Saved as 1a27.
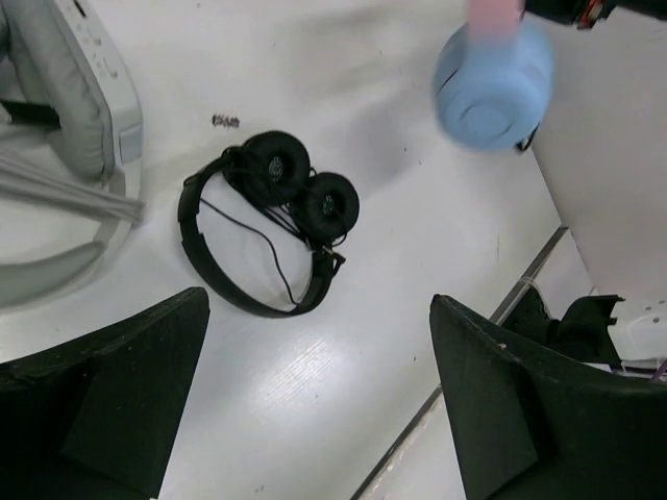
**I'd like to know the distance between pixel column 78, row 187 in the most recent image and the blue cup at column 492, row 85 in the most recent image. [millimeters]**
269 millimetres

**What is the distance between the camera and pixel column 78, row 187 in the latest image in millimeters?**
258 millimetres

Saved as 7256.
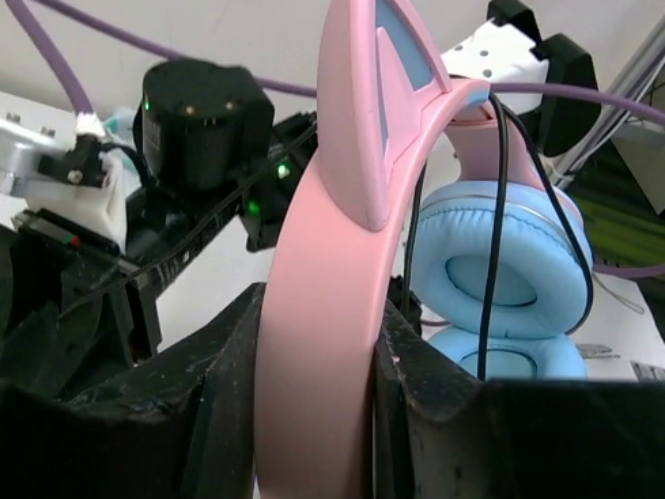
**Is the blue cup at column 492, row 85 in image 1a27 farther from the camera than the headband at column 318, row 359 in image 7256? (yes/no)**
Yes

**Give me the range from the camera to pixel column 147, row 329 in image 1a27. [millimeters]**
104 millimetres

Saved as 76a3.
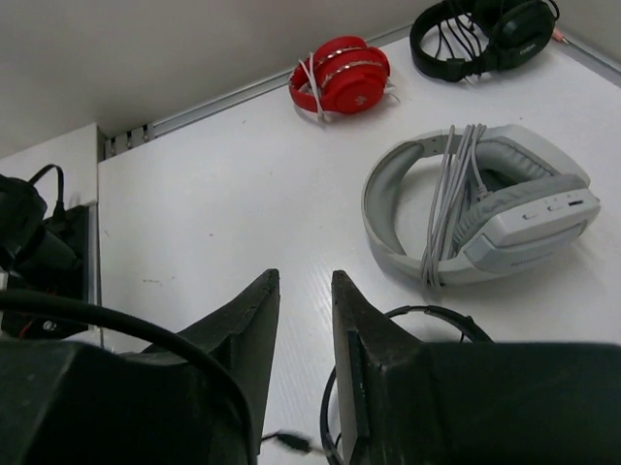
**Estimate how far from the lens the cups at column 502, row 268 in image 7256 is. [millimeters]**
223 millimetres

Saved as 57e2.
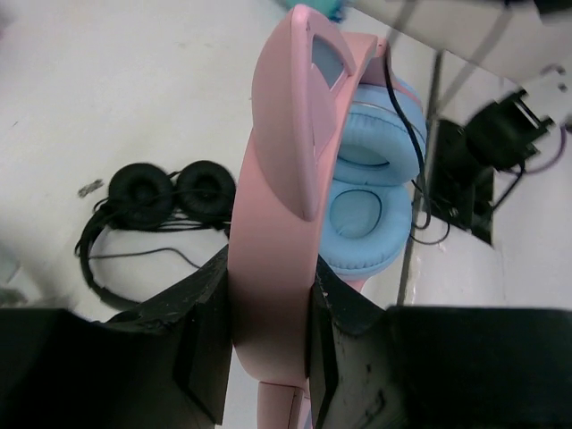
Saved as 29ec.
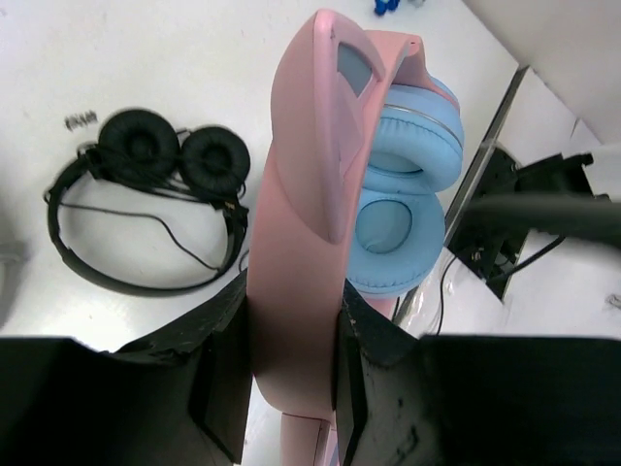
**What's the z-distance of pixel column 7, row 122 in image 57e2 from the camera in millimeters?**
392 millimetres

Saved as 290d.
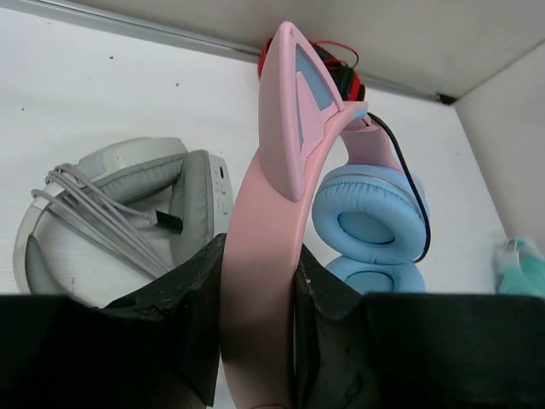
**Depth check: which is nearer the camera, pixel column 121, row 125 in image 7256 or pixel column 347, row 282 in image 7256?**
Pixel column 347, row 282 in image 7256

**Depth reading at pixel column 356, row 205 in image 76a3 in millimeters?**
453 millimetres

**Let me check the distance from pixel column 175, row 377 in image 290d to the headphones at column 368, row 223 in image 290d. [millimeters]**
183 millimetres

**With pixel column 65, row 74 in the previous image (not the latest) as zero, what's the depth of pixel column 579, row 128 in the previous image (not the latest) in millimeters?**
315 millimetres

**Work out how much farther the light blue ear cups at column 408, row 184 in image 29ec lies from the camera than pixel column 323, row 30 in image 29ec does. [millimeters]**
133 millimetres

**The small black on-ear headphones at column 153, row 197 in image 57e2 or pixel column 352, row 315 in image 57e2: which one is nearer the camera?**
Pixel column 352, row 315 in image 57e2

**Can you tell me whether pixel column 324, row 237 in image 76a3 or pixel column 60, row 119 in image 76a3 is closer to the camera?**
Pixel column 324, row 237 in image 76a3

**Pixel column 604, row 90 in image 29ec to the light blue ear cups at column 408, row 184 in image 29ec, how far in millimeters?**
615 millimetres

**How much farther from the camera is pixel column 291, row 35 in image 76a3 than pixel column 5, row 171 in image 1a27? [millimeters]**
422 millimetres

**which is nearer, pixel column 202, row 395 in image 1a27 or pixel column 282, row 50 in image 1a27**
Pixel column 202, row 395 in image 1a27

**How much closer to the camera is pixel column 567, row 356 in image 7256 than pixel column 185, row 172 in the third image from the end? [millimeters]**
145 millimetres

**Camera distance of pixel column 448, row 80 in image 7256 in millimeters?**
135 millimetres

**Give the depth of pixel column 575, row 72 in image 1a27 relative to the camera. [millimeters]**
656 millimetres

